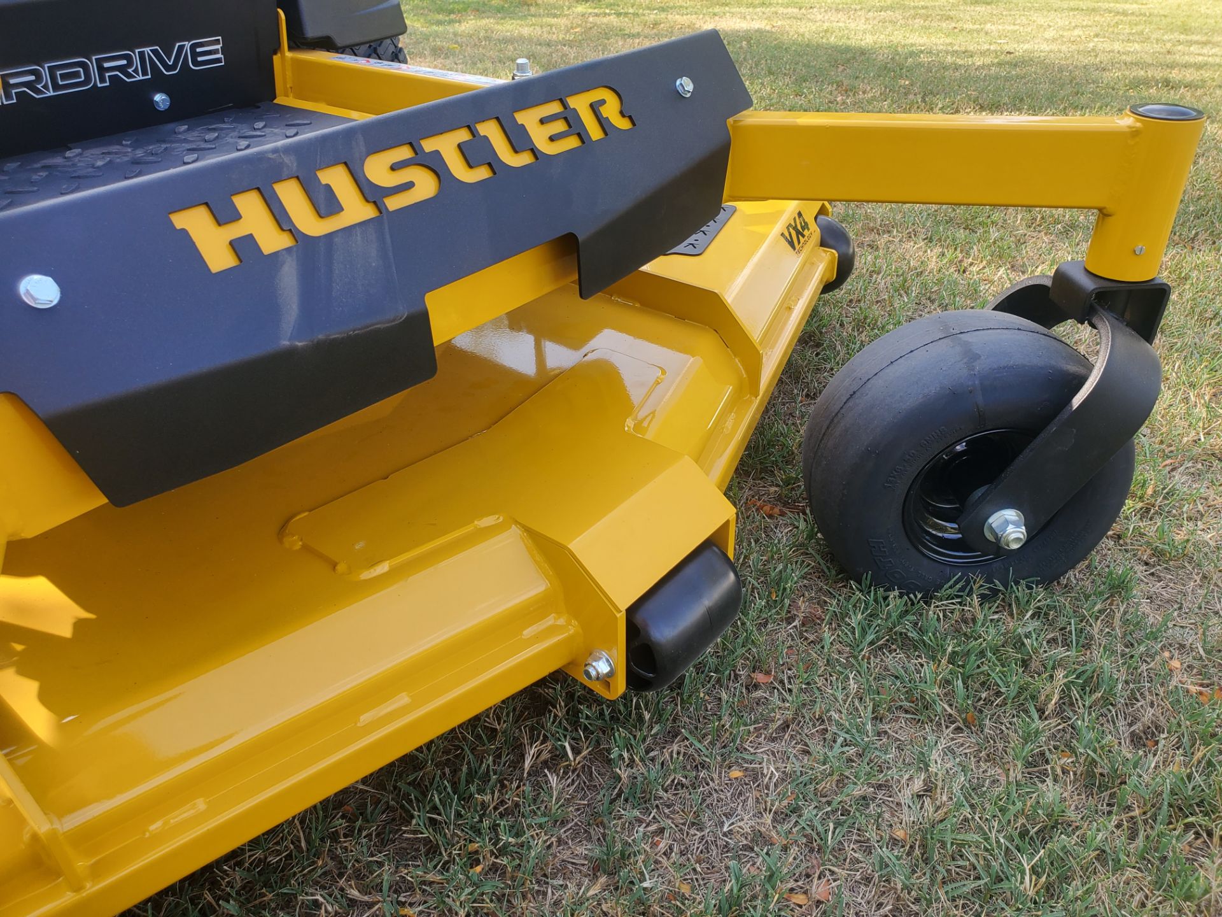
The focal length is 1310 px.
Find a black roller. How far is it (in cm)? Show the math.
Position in the image: (681, 618)
Edge pixels: (631, 688), (726, 556)
Size in the image = √((726 − 631)² + (688 − 556)²) = 163 px
Actual size ≈ 15.0 cm
Distance from the camera = focal length × actual size / size in the image = 1310 × 15.0 / 163 = 120.6 cm
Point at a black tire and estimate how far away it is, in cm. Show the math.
Position in the image: (947, 449)
Edge pixels: (810, 505), (1089, 370)
Size in the image = √((1089 − 810)² + (505 − 370)²) = 310 px
Actual size ≈ 32.4 cm
Distance from the camera = focal length × actual size / size in the image = 1310 × 32.4 / 310 = 136.9 cm
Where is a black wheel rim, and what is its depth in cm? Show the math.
Position in the image: (956, 493)
Edge pixels: (920, 550), (1001, 429)
Size in the image = √((1001 − 920)² + (550 − 429)²) = 146 px
Actual size ≈ 16.1 cm
Distance from the camera = focal length × actual size / size in the image = 1310 × 16.1 / 146 = 144.5 cm
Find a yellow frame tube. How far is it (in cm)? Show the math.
Position in the image: (983, 169)
Edge pixels: (733, 147), (1184, 183)
Size in the image = √((1184 − 733)² + (183 − 147)²) = 452 px
Actual size ≈ 43.7 cm
Distance from the camera = focal length × actual size / size in the image = 1310 × 43.7 / 452 = 126.7 cm
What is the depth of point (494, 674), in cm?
114.1
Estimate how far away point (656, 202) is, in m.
1.201
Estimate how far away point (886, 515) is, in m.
1.383
